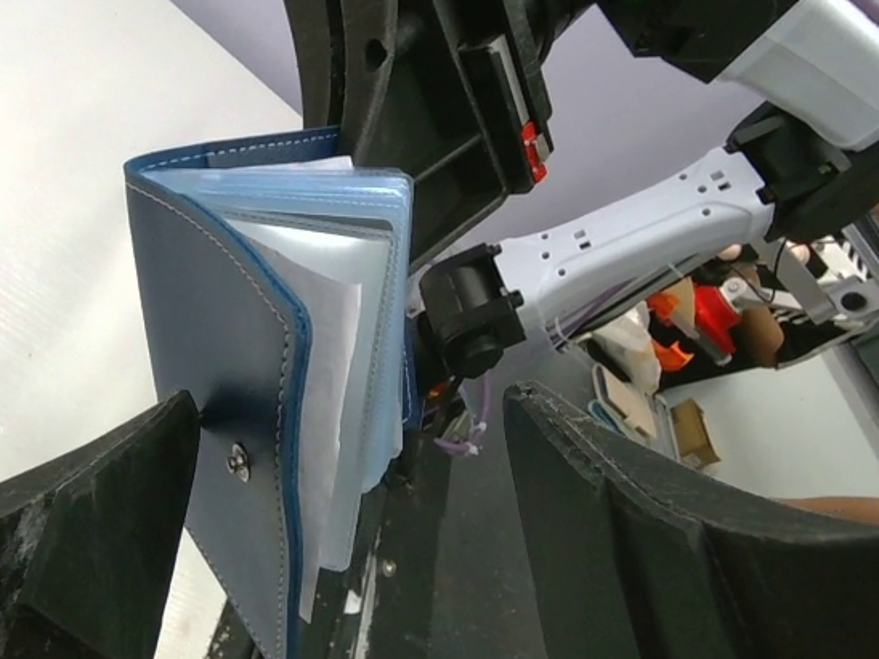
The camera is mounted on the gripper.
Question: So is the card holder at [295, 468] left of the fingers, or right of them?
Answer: Left.

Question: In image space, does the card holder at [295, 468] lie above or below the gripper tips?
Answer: Below.

